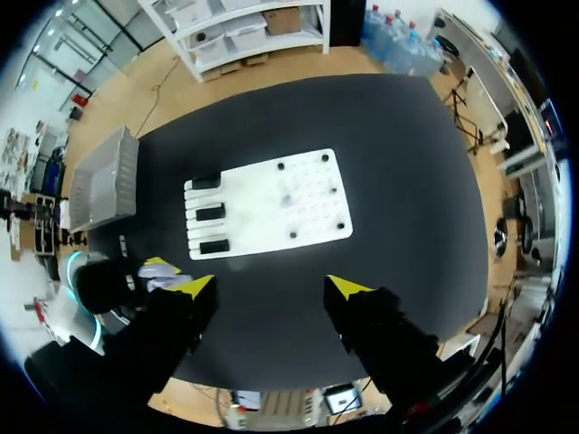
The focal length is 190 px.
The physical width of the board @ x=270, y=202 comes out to 0.16 m.
